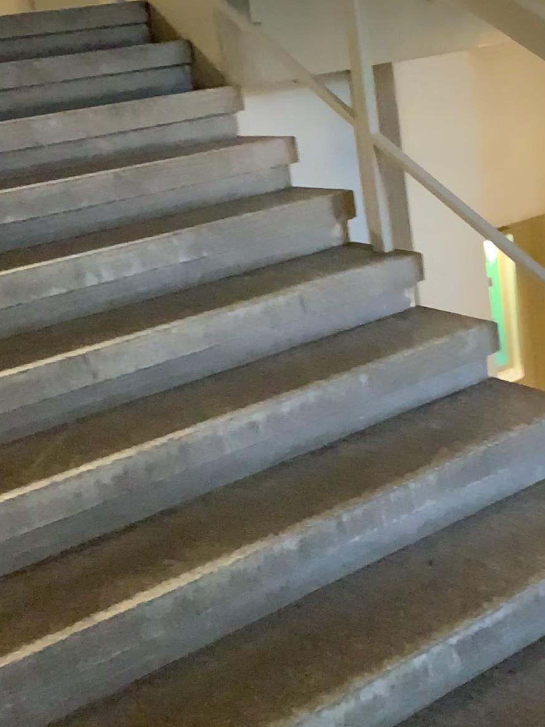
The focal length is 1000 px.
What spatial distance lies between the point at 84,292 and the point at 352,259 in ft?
2.43

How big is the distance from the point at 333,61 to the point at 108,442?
1972 mm

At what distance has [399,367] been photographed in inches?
96.1

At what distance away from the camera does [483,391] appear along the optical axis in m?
2.57

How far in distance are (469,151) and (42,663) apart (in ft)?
10.8

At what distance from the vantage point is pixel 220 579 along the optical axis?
192 centimetres

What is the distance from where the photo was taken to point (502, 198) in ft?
15.2

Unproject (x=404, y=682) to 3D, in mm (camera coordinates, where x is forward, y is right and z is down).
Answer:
(1850, 243, 587)

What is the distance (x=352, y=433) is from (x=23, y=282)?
892 millimetres

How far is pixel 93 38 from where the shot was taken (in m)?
3.47

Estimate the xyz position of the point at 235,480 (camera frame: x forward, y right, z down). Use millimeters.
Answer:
(2273, -84, 263)

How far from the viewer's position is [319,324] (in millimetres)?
2643

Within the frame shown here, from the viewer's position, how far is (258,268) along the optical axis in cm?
280

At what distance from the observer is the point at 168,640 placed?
6.31ft

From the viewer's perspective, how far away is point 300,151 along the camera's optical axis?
13.0ft

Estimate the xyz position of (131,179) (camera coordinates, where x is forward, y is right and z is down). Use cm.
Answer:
(292, -41, -53)

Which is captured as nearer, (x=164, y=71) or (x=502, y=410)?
(x=502, y=410)

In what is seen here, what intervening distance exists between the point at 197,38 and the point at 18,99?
26.5 inches

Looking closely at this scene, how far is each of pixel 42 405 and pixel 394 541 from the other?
839 millimetres
